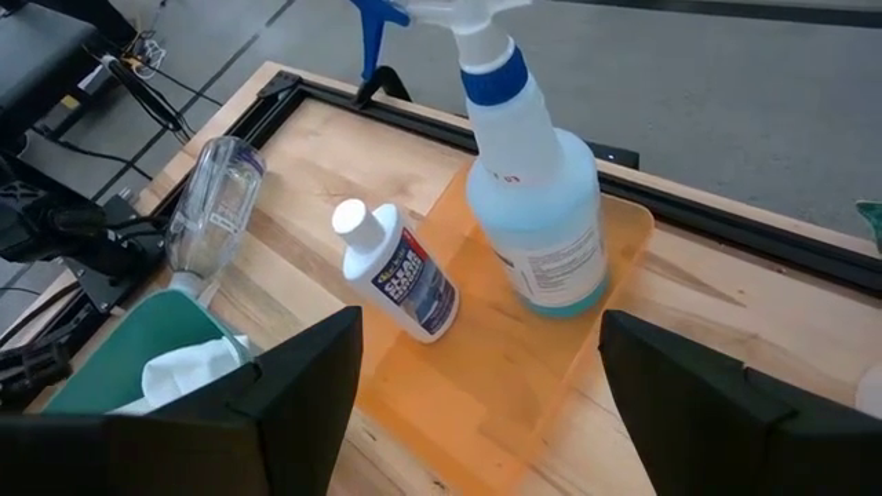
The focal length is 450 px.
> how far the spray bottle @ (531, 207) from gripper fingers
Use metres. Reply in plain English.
The spray bottle @ (531, 207) lies roughly 0.177 metres from the fingertips.
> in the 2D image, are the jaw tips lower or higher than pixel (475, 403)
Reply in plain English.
In the 2D image, the jaw tips appear higher than pixel (475, 403).
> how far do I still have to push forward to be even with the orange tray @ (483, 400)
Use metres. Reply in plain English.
The fingertips would come level with the orange tray @ (483, 400) after a forward move of 0.221 metres.
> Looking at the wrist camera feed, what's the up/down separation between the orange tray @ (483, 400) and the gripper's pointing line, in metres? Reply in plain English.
Relative to where the jaws point in the wrist view, the orange tray @ (483, 400) is 0.204 metres down.
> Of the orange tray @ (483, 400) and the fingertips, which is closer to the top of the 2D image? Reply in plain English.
The fingertips are nearer the top of the 2D image than the orange tray @ (483, 400).
